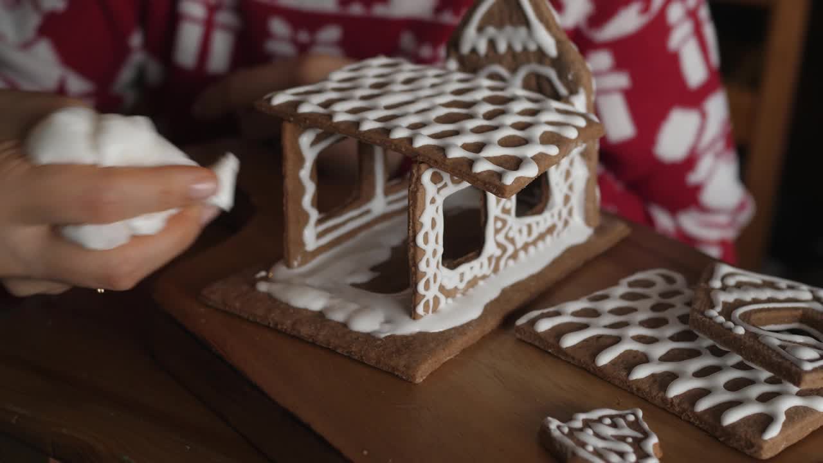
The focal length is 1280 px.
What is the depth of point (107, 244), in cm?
48.0
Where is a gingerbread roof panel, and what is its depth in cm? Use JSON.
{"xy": [442, 119], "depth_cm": 52.0}
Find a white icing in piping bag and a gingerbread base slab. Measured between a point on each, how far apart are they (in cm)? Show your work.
White icing in piping bag: at (117, 152), depth ≈ 47.7 cm
Gingerbread base slab: at (403, 346), depth ≈ 50.2 cm
Difference in the image plane ≈ 13.0 cm
Depth difference = 50.2 − 47.7 = 2.5 cm
Distance = √(difference in the image plane² + depth difference²) = √(13.0² + 2.5²) = 13.2 cm
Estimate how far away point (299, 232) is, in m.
0.558
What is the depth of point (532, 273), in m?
0.556
